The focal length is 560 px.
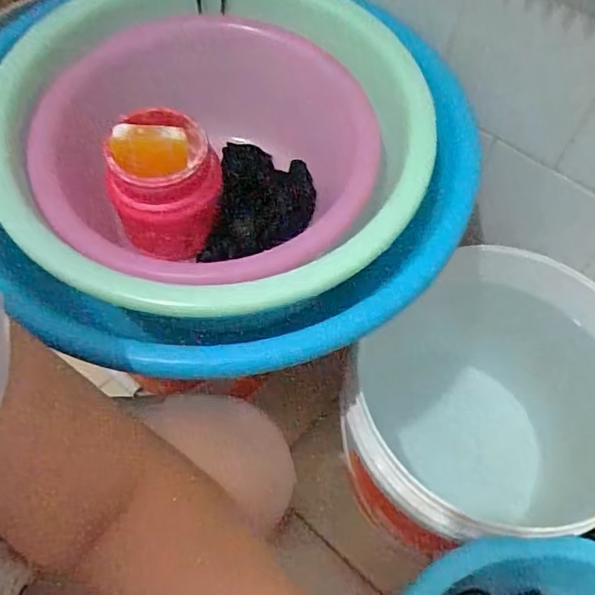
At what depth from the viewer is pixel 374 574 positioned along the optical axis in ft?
2.593

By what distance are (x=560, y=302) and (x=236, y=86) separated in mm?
428

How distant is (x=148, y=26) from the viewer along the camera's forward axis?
21.50 inches

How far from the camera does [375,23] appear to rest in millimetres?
529

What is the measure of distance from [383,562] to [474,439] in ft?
0.713

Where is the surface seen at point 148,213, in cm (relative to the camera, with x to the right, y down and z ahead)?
(-12.7, -7.1, 48.0)

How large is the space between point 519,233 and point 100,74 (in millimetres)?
494

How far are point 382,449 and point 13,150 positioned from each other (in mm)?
415

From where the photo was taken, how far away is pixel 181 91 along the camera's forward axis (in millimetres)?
601

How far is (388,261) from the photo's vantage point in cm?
42.6

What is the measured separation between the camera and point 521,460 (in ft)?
2.453

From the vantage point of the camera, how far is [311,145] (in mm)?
623

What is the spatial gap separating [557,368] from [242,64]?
0.511m

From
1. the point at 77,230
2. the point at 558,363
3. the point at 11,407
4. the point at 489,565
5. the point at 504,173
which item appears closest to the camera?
the point at 11,407

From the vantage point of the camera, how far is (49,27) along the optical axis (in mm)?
479

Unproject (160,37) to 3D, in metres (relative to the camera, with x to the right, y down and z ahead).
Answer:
(-0.133, -0.254, 0.555)

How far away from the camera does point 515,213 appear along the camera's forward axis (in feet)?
2.111

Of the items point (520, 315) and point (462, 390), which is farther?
point (462, 390)

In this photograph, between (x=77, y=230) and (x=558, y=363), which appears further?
(x=558, y=363)

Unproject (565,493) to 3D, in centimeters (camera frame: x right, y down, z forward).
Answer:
(34.8, 25.5, 72.7)

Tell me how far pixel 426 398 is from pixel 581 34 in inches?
18.66

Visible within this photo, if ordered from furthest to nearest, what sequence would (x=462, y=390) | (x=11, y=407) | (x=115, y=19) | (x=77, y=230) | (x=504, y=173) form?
(x=462, y=390)
(x=504, y=173)
(x=115, y=19)
(x=77, y=230)
(x=11, y=407)

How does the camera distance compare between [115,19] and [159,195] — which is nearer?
[159,195]
